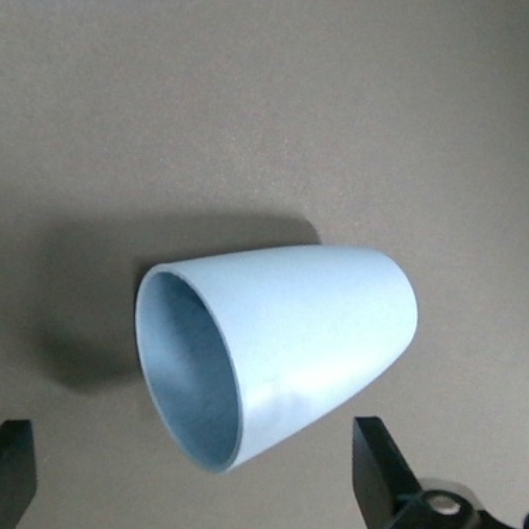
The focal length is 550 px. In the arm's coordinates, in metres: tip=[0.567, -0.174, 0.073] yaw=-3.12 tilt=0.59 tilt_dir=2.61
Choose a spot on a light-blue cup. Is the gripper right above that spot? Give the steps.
Light-blue cup: pixel (258, 339)
Going straight down, the gripper lands at: (112, 337)
Error right in the image ≈ 0.033 m
Error up in the image ≈ 0.019 m
Image right, in the arm's axes = (cos(yaw), sin(yaw)) = (cos(-3.12), sin(-3.12)) = (-1.000, -0.022)
Image up, in the arm's axes = (-sin(yaw), cos(yaw)) = (0.022, -1.000)
Move = error right × image right + error up × image up = 0.033 × (-1.000, -0.022) + 0.019 × (0.022, -1.000) = (-0.033, -0.020) m
New position = tip + move = (0.567, -0.174) + (-0.033, -0.020) = (0.534, -0.194) m
Length of the move = √((-0.033)² + (-0.020)²) = 0.039 m
Lined up (within 0.02 m)? 0.039 ≥ 0.02, so no
